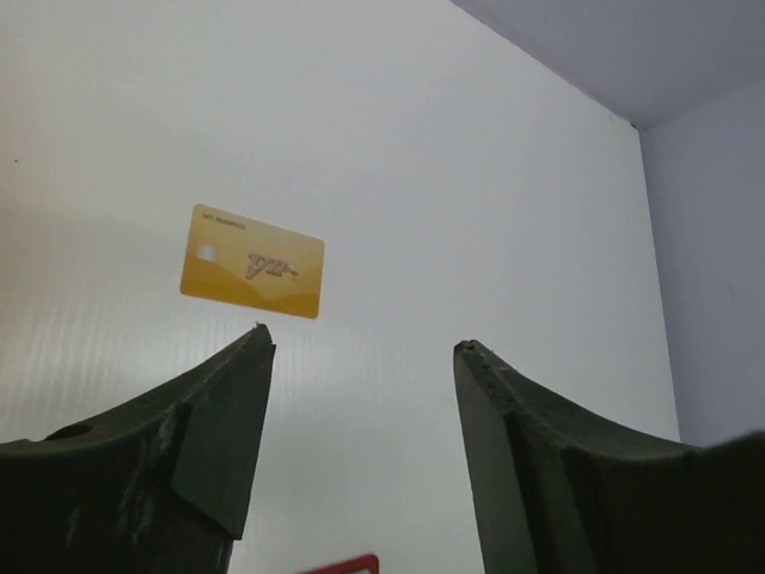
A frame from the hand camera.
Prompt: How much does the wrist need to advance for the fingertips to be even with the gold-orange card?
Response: 4.3 in

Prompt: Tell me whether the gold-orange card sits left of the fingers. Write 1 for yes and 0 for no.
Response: 1

